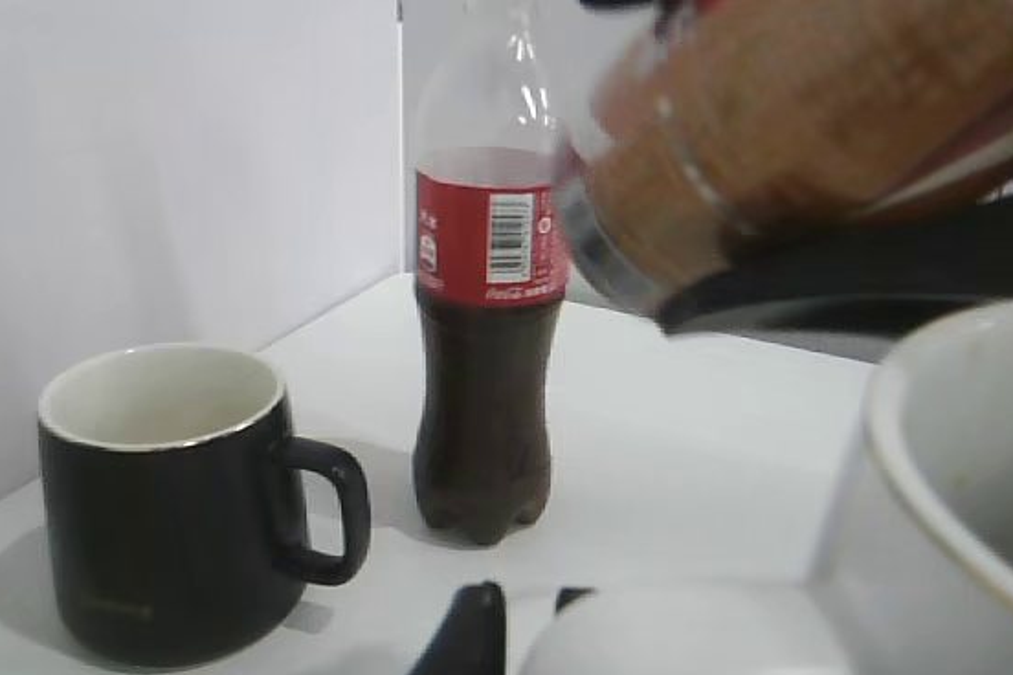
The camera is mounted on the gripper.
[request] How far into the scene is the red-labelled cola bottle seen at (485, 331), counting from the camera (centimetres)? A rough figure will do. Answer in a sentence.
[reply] It's 35 cm away.
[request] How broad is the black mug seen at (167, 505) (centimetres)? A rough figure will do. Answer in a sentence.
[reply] My estimate is 11 cm.
